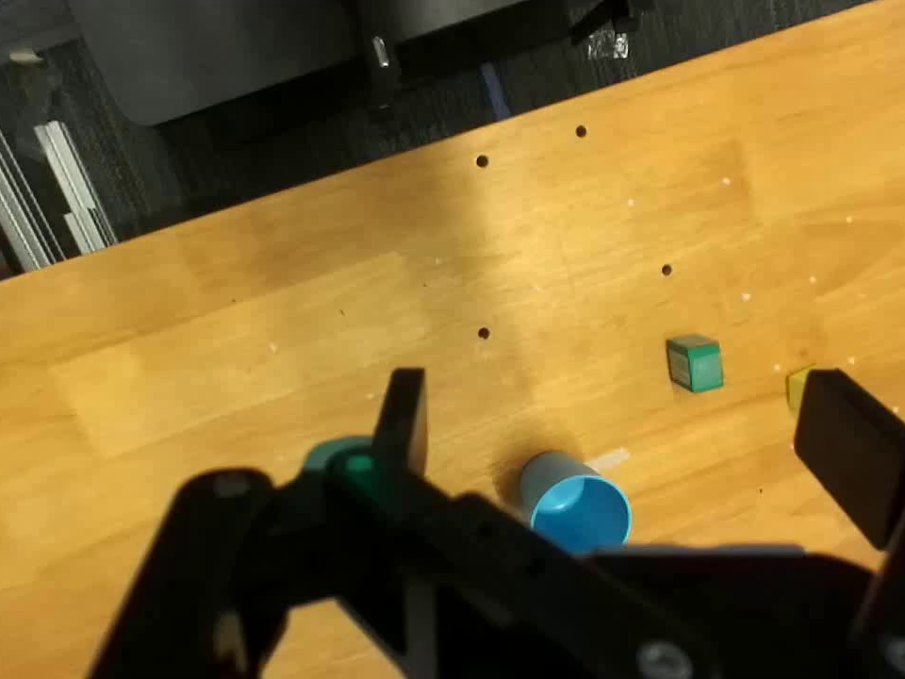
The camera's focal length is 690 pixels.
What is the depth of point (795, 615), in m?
0.085
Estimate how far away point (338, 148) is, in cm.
114.7
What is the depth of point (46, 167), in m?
1.071
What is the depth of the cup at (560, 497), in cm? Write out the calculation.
Physical span ≈ 10.4 cm
Opposite edges: (521, 472), (628, 541)
Apparent span = √((628 - 521)² + (541 - 472)²) = 127 px
Distance = focal length · physical span / apparent span = 690 · 10.4 / 127 = 56.5 cm
